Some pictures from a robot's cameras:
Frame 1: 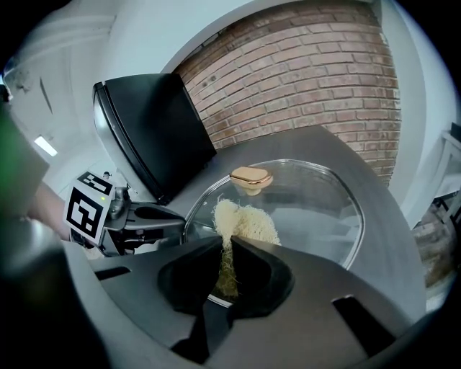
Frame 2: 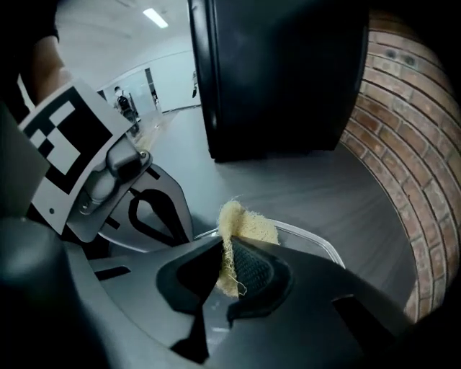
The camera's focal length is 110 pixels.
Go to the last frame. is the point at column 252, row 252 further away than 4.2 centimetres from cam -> yes
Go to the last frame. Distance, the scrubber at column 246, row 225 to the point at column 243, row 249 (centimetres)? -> I'd say 3.3 centimetres.
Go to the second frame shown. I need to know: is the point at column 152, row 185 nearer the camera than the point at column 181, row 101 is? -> yes
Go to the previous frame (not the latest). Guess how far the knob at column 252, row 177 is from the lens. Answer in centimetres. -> Maybe 14.0 centimetres.
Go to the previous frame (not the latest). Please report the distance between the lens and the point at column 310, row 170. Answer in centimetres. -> I'd say 20.0 centimetres.
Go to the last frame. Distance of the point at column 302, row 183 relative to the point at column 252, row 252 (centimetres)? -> 21.0 centimetres or so.
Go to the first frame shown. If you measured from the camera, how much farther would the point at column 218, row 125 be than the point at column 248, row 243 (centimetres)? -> by 60.9 centimetres
